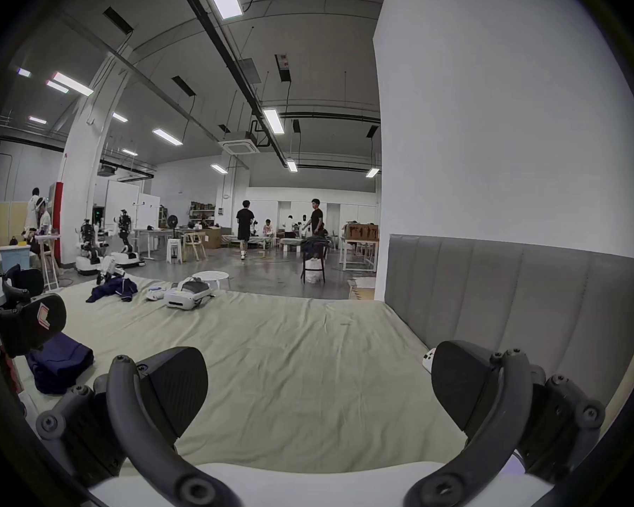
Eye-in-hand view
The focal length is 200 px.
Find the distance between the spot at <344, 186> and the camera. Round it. 748cm
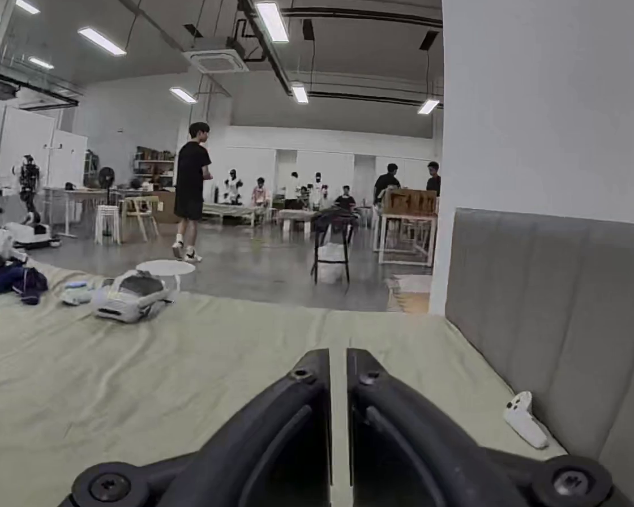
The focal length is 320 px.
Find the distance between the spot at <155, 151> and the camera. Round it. 732cm
